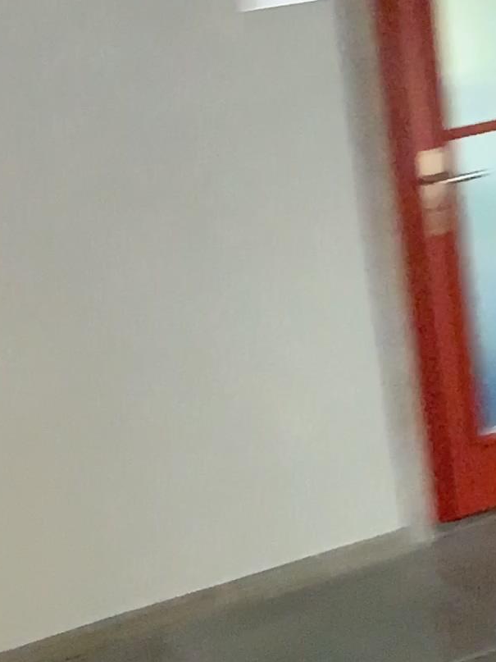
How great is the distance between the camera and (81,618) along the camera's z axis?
10.9ft

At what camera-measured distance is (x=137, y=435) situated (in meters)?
3.32

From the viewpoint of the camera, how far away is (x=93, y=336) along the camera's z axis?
3243mm

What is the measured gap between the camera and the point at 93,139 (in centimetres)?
317

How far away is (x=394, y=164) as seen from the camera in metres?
3.46

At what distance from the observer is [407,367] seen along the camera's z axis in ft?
11.9

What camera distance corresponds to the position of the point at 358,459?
11.8ft

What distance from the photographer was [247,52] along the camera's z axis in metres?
3.30

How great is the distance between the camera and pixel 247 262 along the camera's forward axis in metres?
3.38
